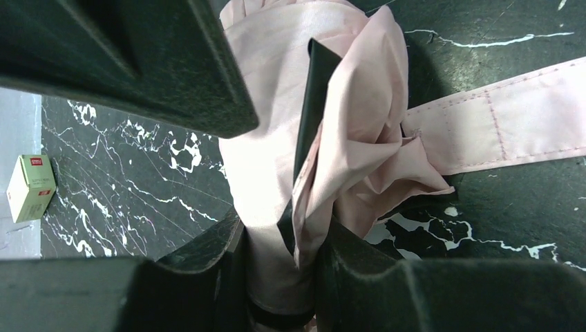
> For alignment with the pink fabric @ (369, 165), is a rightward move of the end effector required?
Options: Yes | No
Yes
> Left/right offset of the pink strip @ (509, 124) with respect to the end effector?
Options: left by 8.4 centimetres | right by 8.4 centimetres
right by 8.4 centimetres
